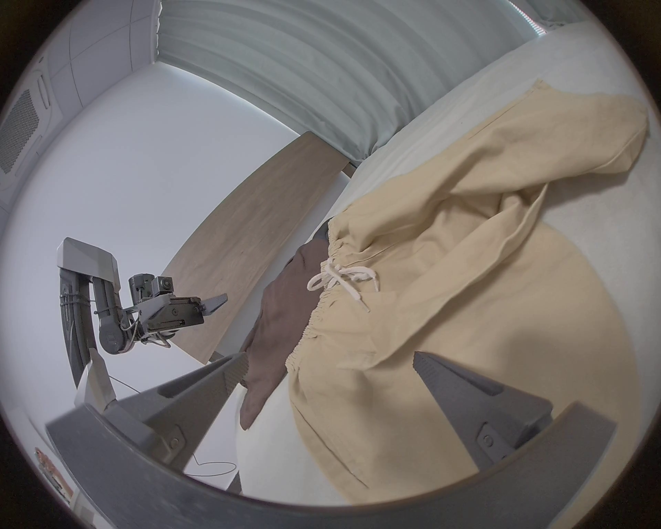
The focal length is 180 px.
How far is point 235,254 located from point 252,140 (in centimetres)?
82.3

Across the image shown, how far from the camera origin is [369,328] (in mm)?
173

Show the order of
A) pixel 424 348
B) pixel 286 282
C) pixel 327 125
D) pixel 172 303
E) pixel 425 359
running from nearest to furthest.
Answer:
pixel 425 359
pixel 424 348
pixel 172 303
pixel 286 282
pixel 327 125

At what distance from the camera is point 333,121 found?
1.002m

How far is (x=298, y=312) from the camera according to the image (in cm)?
30.2

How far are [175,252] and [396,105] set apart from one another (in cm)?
139.5

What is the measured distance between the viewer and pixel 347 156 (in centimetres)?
117.0

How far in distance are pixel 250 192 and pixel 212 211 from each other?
22.1cm

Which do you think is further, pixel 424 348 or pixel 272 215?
pixel 272 215

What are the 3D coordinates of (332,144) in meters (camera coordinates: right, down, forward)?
(0.025, -0.858, 1.125)

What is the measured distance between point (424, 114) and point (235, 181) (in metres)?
1.068

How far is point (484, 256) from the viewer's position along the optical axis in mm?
90

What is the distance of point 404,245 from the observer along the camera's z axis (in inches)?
7.20

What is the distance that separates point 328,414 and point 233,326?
2.465ft

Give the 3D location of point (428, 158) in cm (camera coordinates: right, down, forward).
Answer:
(19.7, -21.0, 29.3)

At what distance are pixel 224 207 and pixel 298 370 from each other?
2.902 ft

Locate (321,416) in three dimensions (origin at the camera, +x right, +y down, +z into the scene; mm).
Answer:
(-7, 134, 128)

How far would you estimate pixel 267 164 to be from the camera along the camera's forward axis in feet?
3.114

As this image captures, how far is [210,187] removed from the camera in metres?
0.830

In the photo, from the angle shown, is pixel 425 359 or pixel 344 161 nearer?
pixel 425 359

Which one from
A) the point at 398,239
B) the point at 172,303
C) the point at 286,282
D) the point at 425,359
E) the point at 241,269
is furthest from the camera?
the point at 241,269

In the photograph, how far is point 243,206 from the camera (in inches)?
33.20

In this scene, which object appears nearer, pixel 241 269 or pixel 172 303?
pixel 172 303
